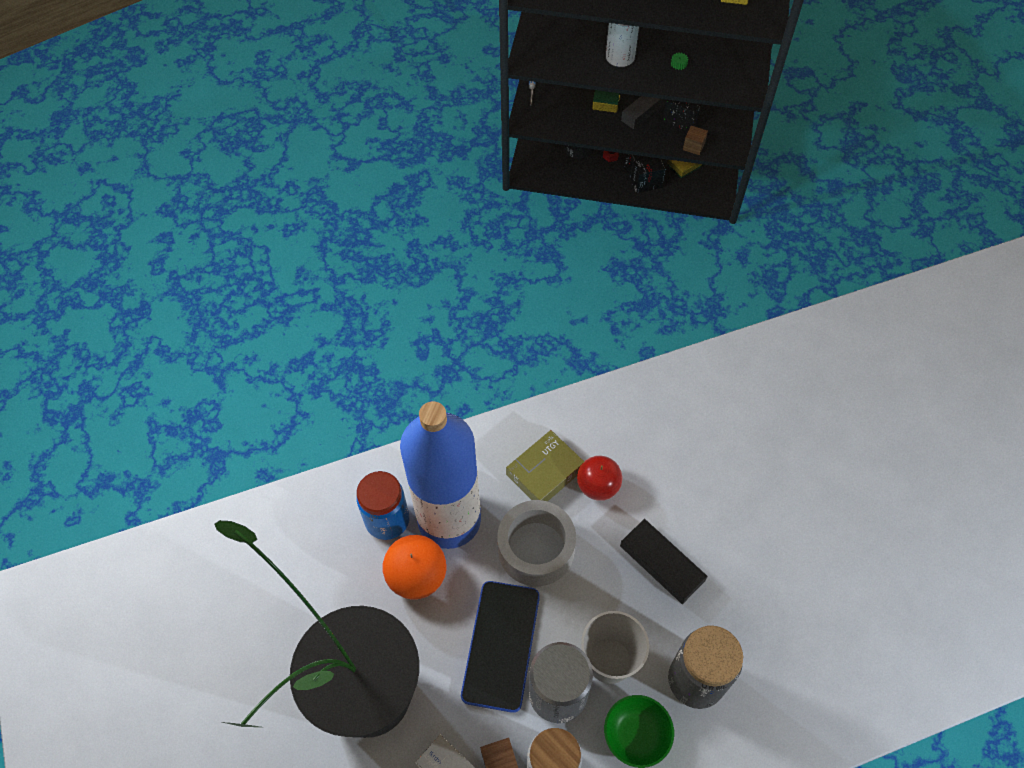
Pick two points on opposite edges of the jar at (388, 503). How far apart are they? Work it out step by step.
Real size: about 6.0 cm
Edges: (360, 511), (405, 499)
Size in the image = sqrt((405 - 360)^2 + (511 - 499)^2) = 47 px
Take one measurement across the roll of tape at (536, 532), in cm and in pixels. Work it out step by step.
Real size: about 11.2 cm
Edges: (536, 500), (536, 585)
Size in the image = 585 - 500 = 85 px
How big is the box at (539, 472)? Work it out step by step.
Real size: about 9.2 cm
Edges: (522, 490), (567, 445)
Size in the image = sqrt((567 - 522)^2 + (490 - 445)^2) = 64 px
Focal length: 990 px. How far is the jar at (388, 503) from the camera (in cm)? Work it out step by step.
Distance = focal length * real size / size in the image = 990 * 6.0 / 47 = 126.4 cm
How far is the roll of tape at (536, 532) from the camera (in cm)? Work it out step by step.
Distance = focal length * real size / size in the image = 990 * 11.2 / 85 = 130.4 cm
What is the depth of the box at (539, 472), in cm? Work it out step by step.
Distance = focal length * real size / size in the image = 990 * 9.2 / 64 = 142.3 cm
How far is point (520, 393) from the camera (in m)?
2.272
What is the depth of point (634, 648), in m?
1.248
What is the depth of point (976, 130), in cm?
266.2
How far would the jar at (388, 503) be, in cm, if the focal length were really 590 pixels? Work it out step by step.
Distance = focal length * real size / size in the image = 590 * 6.0 / 47 = 75.3 cm
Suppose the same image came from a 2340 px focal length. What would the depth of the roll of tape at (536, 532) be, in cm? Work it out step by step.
Distance = focal length * real size / size in the image = 2340 * 11.2 / 85 = 308.3 cm
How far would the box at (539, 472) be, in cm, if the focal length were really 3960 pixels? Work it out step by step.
Distance = focal length * real size / size in the image = 3960 * 9.2 / 64 = 569.2 cm
